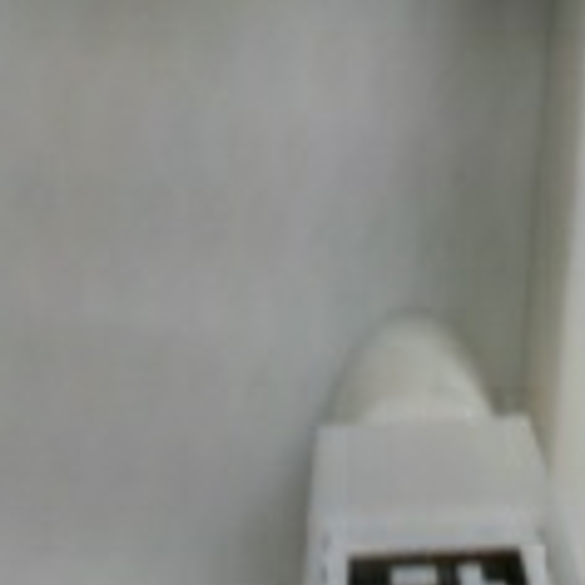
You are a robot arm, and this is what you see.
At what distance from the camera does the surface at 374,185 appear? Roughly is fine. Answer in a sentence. From where the picture was taken, the surface at 374,185 is about 5 inches away.
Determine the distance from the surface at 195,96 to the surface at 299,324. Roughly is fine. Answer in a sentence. The direct distance between the surface at 195,96 and the surface at 299,324 works out to 1 inch.
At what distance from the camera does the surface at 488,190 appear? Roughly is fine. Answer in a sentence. From where the picture was taken, the surface at 488,190 is about 5 inches away.
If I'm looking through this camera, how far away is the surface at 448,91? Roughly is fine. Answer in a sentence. In camera coordinates, the surface at 448,91 has a depth of 5 inches.
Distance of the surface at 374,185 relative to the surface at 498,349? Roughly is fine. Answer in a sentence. The surface at 498,349 and the surface at 374,185 sit about 1 inch from each other.
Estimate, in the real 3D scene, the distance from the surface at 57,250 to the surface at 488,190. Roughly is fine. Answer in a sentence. The segment joining the surface at 57,250 and the surface at 488,190 has a length of 3 inches.
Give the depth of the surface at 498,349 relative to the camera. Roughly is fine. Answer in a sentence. The camera sees the surface at 498,349 at a depth of 5 inches.
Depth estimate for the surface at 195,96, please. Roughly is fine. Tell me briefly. The surface at 195,96 is at a depth of 5 inches.
